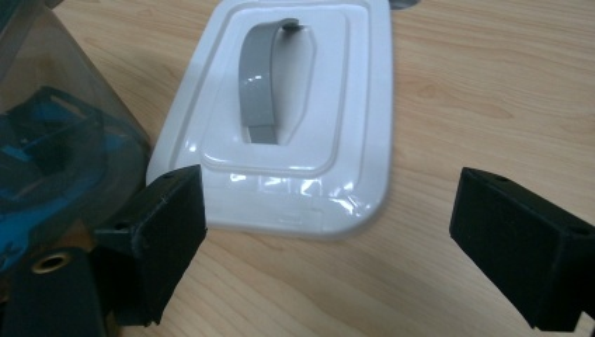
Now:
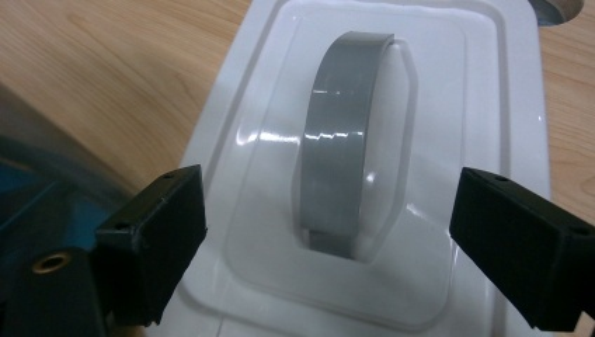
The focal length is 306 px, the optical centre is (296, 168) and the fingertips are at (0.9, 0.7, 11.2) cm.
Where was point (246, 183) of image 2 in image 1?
[211, 116]
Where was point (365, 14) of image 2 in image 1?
[286, 14]
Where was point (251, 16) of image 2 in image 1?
[211, 24]
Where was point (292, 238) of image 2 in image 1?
[241, 138]
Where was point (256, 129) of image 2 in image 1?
[217, 87]
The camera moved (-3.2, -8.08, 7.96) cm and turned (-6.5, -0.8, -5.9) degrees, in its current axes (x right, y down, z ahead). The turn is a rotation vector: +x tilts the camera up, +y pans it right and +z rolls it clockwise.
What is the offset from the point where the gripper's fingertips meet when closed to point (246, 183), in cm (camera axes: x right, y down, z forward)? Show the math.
In image 1: (211, 116)
Lens distortion: small
Corrected for the turn = (211, 116) rotated by (6.5, 0.8, 5.9) degrees = (221, 71)
Shift in y = 71 - 183 = -112 px
Pixels from centre = 71 - 168 = -97 px
Depth = (focal length * move down - pixels from centre * move ahead) / shift = (306 * (-8.08) - (-97) * 7.96) / (-112) = (-2472.48 - (-772.12)) / (-112) = -1700.36 / (-112) = 15.2 cm
Right of the camera = (x - centre x) * depth / focal length = (246 - 296) * 15.2 / 306 = -2.5 cm
Down from the camera = (y - centre y) * depth / focal length = (183 - 168) * 15.2 / 306 = 0.7 cm
Offset = (right, down, depth) - fingertips = (-2.5, 0.7, 15.2) - (0.9, 0.7, 11.2) = (-3.4, 0.0, 4.0) cm
Would the fingertips close on that exact spot? no
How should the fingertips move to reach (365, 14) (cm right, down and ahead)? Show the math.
In image 1: (286, 14)
Lens distortion: small
Corrected for the turn = (286, 14) rotated by (6.5, 0.8, 5.9) degrees = (309, -32)
Shift in x = 309 - 365 = -56 px
Pixels from centre = 309 - 296 = 13 px
Depth = (focal length * move right - pixels from centre * move ahead) / shift = (306 * (-3.2) - 13 * 7.96) / (-56) = (-979.2 - 103.48) / (-56) = -1082.68 / (-56) = 19.3 cm
Right of the camera = (x - centre x) * depth / focal length = (365 - 296) * 19.3 / 306 = 4.4 cm
Down from the camera = (y - centre y) * depth / focal length = (14 - 168) * 19.3 / 306 = -9.7 cm
Offset = (right, down, depth) - fingertips = (4.4, -9.7, 19.3) - (0.9, 0.7, 11.2) = (3.5, -10.4, 8.1) cm
Would the fingertips close on that exact spot? no
